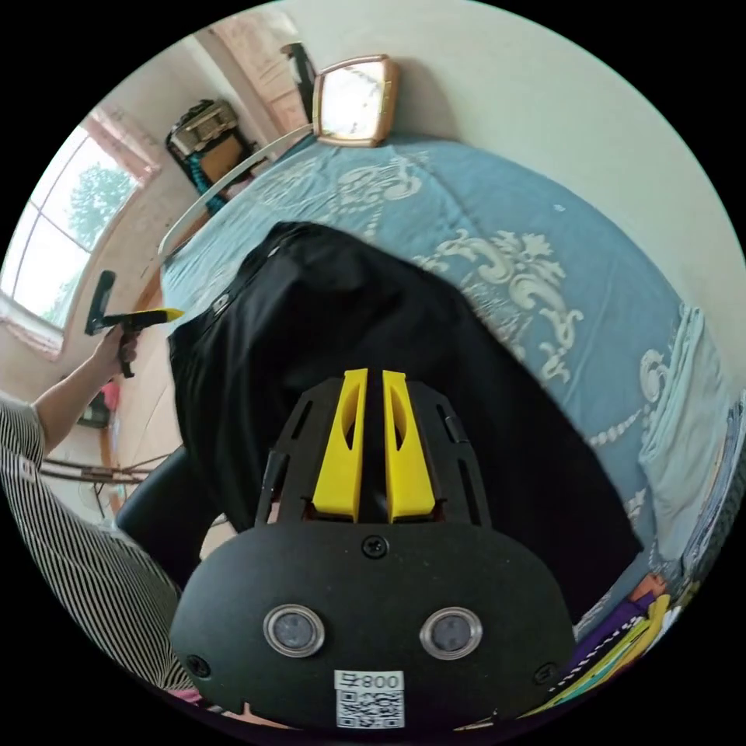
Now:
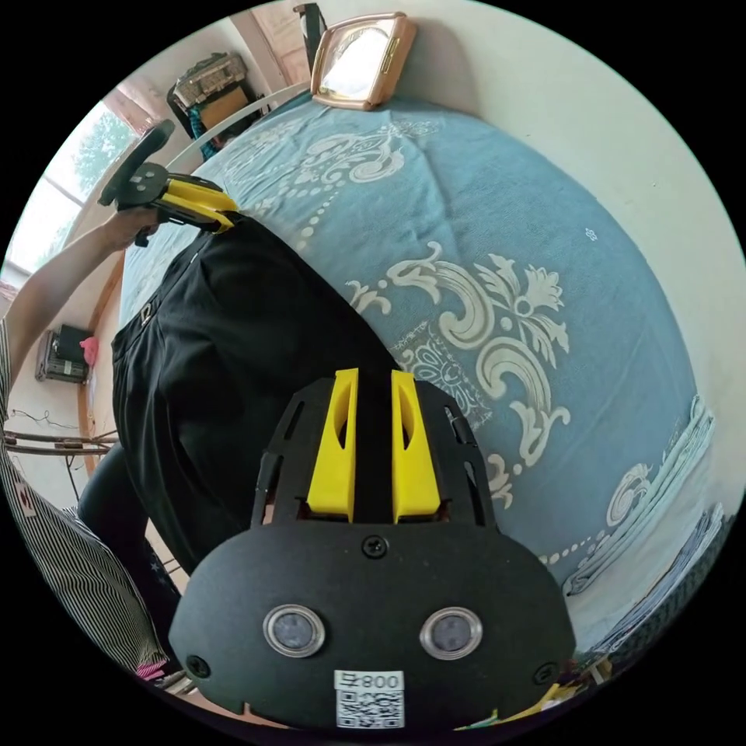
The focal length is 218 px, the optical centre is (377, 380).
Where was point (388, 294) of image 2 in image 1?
[443, 260]
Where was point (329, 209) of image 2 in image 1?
[380, 218]
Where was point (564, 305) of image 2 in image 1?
[553, 251]
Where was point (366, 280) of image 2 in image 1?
[426, 254]
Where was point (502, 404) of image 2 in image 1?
[534, 312]
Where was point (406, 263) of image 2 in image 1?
[448, 242]
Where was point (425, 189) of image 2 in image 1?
[443, 199]
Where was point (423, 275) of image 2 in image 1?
[461, 247]
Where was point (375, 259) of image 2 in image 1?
[426, 243]
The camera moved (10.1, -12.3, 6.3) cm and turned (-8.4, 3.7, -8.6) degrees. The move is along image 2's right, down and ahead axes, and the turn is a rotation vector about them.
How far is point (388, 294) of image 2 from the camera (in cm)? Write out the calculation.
In image 1: (443, 260)
Lens distortion: too large to triangulate
Depth ≈ 21.5 cm
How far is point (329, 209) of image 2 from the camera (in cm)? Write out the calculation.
In image 1: (380, 218)
Lens distortion: too large to triangulate
Depth ≈ 24.3 cm
